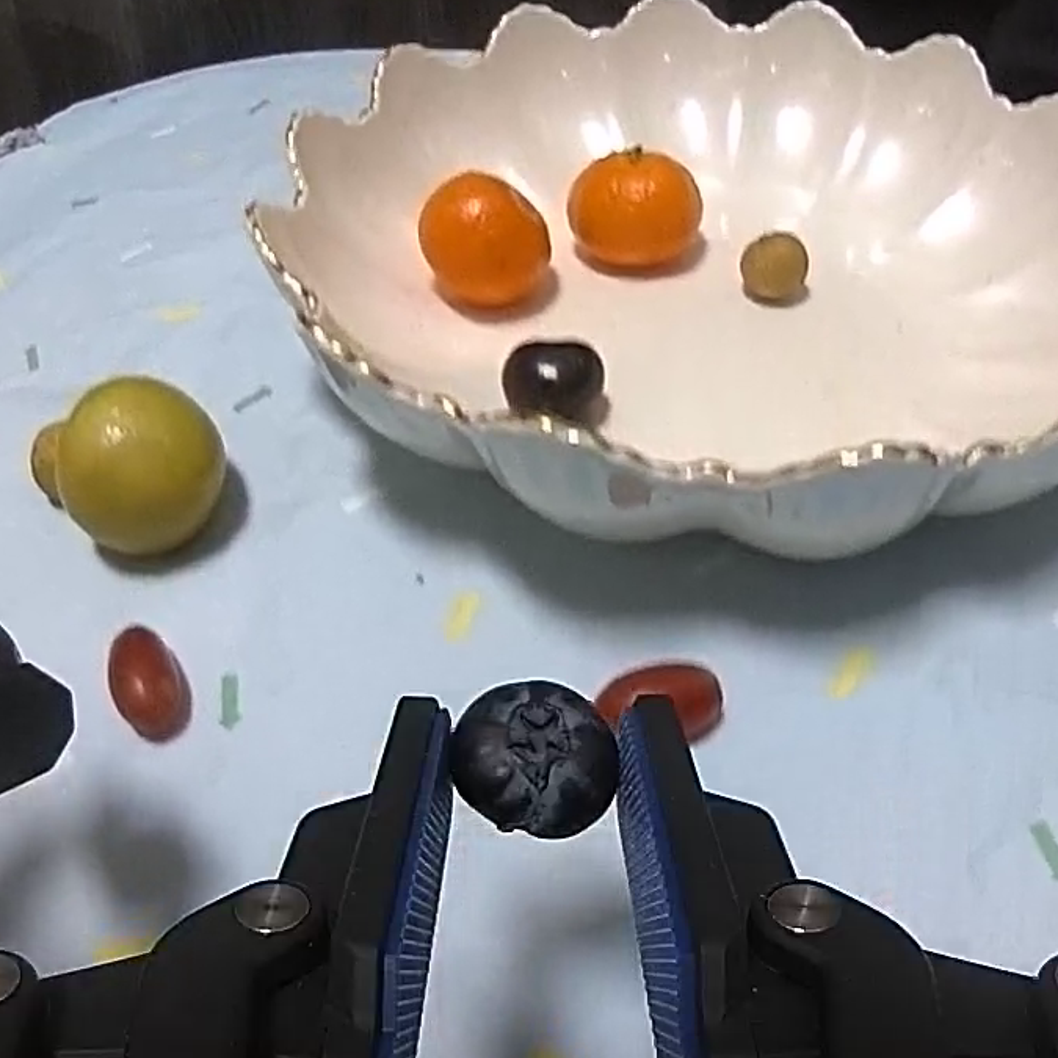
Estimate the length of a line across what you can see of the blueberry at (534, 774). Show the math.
Physical span ≈ 2.0 cm
Opposite edges: (534, 681), (534, 834)
Span in pixels = 834 − 681 = 153 px
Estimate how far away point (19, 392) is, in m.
0.31
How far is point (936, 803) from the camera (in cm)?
18.8
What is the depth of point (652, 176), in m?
0.31
